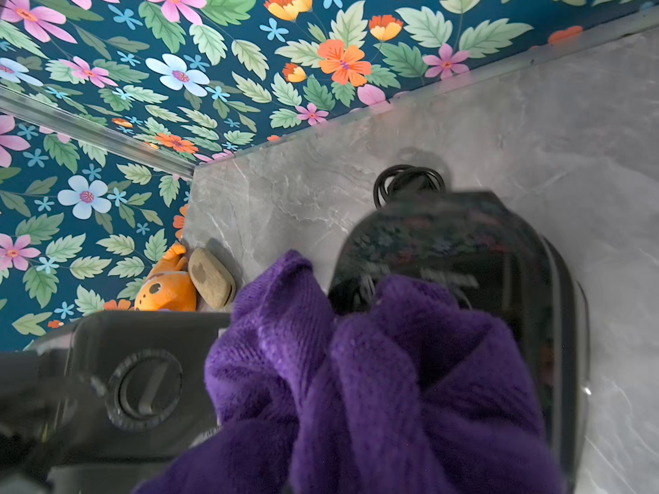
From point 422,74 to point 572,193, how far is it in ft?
0.806

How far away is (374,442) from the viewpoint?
0.195 ft

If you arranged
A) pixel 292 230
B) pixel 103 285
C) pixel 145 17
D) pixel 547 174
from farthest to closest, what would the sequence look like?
1. pixel 103 285
2. pixel 292 230
3. pixel 145 17
4. pixel 547 174

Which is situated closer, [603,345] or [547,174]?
[603,345]

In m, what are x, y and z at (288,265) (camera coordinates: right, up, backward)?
(-0.012, -0.005, -0.096)

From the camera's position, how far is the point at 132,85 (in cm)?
54.7

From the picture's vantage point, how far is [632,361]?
0.236 m

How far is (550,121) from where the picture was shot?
0.999ft

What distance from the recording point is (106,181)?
2.462 ft

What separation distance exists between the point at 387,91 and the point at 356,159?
0.107 m

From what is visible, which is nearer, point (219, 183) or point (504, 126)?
point (504, 126)

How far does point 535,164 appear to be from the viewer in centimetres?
30.6

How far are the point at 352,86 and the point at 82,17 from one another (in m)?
0.359

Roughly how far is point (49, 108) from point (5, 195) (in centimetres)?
17.6

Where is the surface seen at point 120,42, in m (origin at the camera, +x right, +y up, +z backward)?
(-0.293, 0.270, -0.451)

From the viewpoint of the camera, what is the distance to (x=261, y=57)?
0.439m

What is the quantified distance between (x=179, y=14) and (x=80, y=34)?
0.164 metres

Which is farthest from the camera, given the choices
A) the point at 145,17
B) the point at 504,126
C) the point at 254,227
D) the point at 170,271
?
the point at 170,271

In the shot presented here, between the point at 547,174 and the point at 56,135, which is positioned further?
the point at 56,135

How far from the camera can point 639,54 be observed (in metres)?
0.263

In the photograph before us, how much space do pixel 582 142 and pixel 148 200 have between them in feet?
2.897

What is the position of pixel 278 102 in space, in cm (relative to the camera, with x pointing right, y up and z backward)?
(-8.4, 23.4, -53.1)

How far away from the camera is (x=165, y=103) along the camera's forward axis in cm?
58.3
